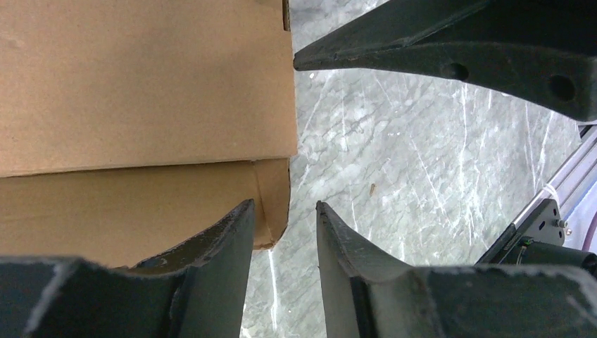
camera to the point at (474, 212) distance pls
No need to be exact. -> Approximately 32 cm
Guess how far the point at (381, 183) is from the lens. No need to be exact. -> Approximately 26 cm
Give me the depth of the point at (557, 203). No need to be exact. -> Approximately 40 cm
